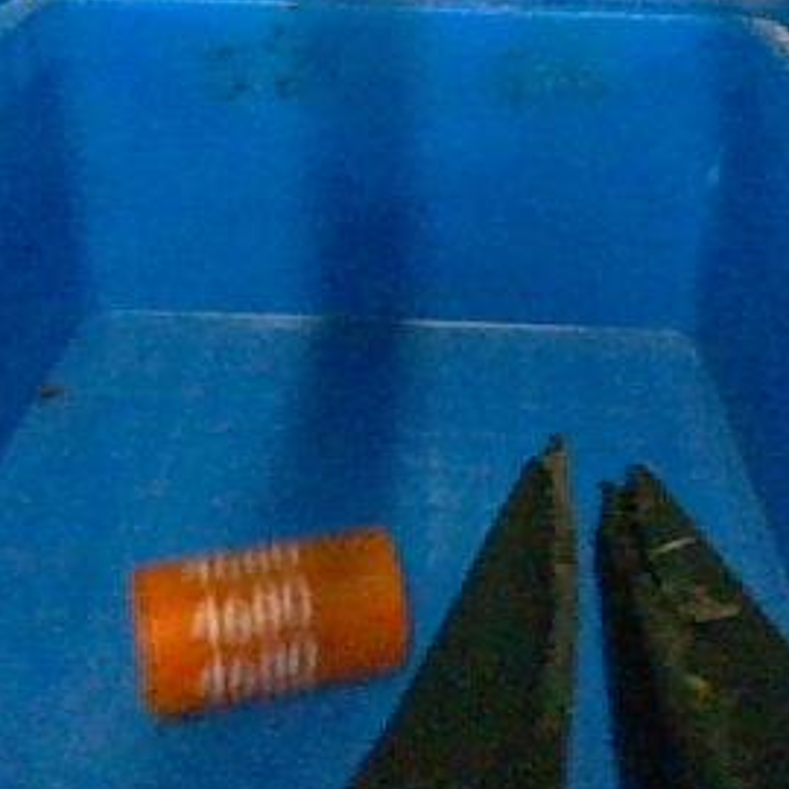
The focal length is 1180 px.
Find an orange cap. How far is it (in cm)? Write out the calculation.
Location: (267, 620)
Edge pixels: (135, 645), (403, 598)
Apparent size = √((403 - 135)² + (645 - 598)²) = 272 px
Real size ≈ 7.9 cm
Depth = focal length × real size / apparent size = 1180 × 7.9 / 272 = 34.3 cm
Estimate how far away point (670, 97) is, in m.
0.507
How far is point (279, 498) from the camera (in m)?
0.447
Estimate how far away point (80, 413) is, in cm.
48.3
